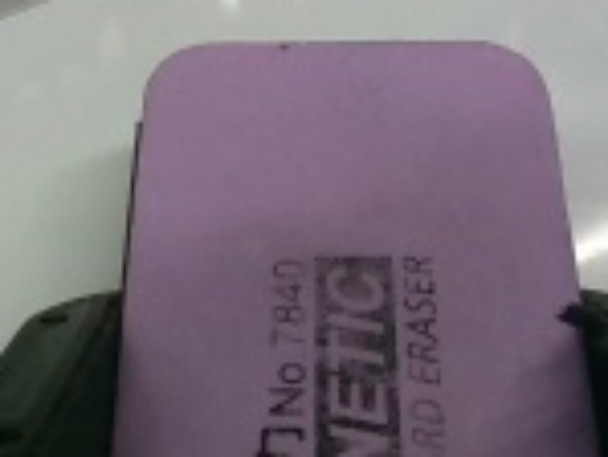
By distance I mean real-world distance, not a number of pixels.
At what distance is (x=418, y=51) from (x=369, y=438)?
47 millimetres

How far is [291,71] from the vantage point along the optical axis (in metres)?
0.104

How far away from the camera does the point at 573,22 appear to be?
0.512 feet

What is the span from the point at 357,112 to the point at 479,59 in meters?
0.016

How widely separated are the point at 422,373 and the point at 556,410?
0.013 meters

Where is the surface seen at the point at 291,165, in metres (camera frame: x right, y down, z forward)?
(-0.001, -0.007, 0.098)

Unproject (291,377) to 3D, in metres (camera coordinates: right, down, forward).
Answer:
(-0.001, 0.014, 0.084)

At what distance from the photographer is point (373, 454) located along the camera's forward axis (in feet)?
0.264

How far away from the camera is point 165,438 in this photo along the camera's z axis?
81 millimetres

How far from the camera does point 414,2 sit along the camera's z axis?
6.24 inches

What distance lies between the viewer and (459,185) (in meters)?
0.097

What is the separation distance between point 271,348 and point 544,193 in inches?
1.36

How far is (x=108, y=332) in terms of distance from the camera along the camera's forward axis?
0.085m

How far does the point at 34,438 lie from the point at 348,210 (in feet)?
0.140

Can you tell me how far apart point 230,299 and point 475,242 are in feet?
0.086

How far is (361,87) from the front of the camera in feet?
0.338

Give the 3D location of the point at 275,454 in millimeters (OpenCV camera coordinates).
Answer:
(-3, 21, 80)

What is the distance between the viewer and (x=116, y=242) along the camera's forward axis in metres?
0.134
